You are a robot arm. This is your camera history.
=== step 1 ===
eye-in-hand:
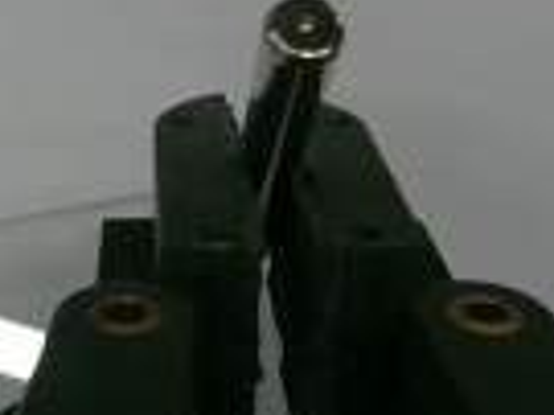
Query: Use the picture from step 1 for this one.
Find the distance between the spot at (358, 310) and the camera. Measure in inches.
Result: 3.2 inches
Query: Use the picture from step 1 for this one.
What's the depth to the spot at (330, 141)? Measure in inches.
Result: 3.9 inches
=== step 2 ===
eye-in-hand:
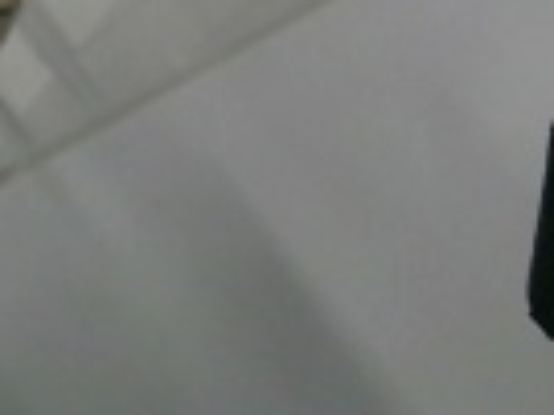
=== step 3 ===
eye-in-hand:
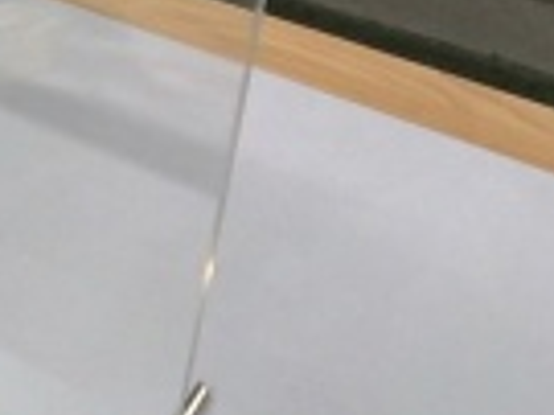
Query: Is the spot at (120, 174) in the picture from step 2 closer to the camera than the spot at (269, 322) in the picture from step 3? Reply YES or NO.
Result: YES
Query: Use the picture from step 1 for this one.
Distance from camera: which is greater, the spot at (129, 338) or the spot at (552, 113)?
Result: the spot at (552, 113)
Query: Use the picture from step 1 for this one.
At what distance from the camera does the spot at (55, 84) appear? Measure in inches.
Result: 5.8 inches
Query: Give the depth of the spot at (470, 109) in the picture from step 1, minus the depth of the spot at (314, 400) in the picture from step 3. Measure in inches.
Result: -6.3 inches
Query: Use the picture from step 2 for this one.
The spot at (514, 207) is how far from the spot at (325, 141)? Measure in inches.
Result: 1.4 inches
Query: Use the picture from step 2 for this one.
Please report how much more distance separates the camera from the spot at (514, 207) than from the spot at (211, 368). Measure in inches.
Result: 0.9 inches
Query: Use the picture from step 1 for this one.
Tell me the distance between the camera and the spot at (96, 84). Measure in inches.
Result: 5.8 inches
